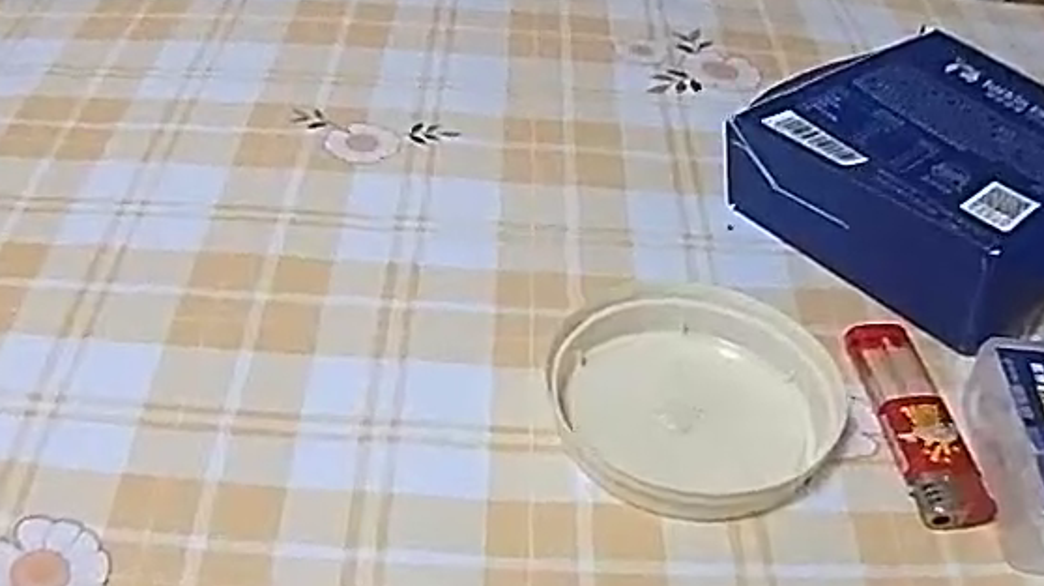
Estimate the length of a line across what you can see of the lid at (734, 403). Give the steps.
Actual size ≈ 9.1 cm
Endpoints: (552, 403), (848, 403)
Size in the image = 848 - 552 = 296 px
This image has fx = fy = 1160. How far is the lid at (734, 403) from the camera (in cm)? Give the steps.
Distance = focal length × actual size / size in the image = 1160 × 9.1 / 296 = 35.7 cm
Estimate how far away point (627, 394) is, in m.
0.358
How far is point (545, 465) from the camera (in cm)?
33.1
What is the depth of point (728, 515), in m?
0.323
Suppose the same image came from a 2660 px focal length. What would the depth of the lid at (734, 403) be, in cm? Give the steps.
Distance = focal length × actual size / size in the image = 2660 × 9.1 / 296 = 81.8 cm
